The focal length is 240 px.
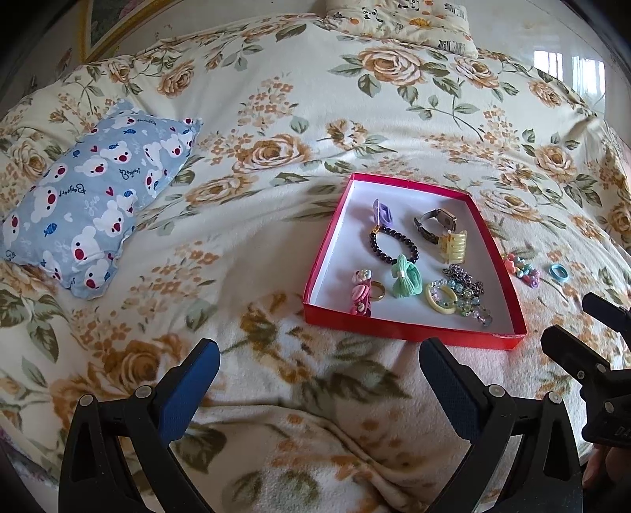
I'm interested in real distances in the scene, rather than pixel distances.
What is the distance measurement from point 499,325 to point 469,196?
25.0 cm

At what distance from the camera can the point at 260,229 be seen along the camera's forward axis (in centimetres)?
34.2

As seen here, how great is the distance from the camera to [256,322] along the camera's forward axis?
22.3 cm

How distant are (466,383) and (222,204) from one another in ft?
1.477

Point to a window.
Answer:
(589, 75)

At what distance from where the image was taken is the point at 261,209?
1.263ft

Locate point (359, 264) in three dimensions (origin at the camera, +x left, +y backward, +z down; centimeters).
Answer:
(-4.4, -26.7, -0.6)

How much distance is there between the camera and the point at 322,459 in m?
0.150

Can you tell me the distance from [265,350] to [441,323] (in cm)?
16.7

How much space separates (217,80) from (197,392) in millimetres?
719

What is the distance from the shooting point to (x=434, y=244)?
291mm

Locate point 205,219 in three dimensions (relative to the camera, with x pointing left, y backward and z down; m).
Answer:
(0.200, -0.388, -0.088)

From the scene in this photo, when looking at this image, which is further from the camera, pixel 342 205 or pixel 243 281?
pixel 342 205

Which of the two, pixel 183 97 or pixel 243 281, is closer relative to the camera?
pixel 243 281

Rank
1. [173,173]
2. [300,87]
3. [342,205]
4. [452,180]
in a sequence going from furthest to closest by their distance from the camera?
[173,173] > [300,87] > [452,180] > [342,205]

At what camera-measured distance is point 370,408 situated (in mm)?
173

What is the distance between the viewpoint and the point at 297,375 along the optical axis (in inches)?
8.10

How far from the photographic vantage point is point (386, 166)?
0.486 meters
